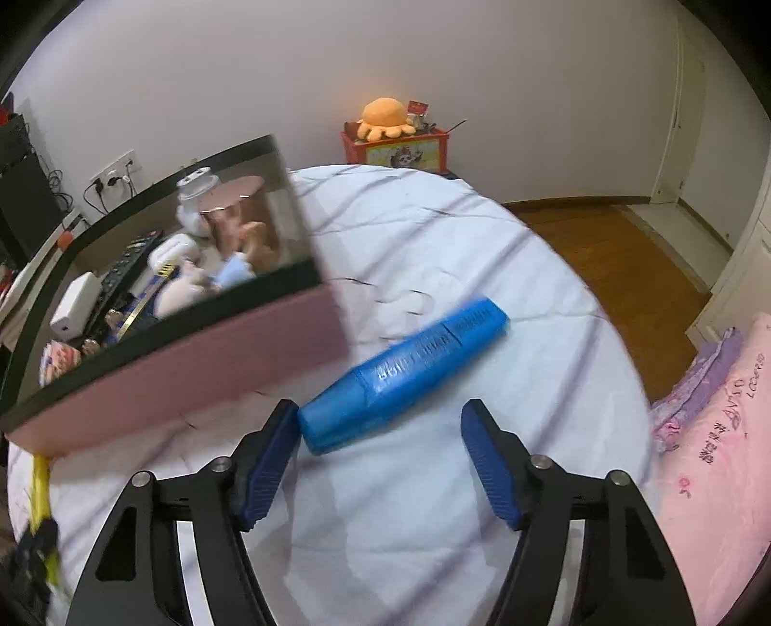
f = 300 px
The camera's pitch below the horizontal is 50°.
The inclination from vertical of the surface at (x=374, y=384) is 86°.
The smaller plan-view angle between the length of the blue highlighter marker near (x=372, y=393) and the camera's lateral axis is 34°.
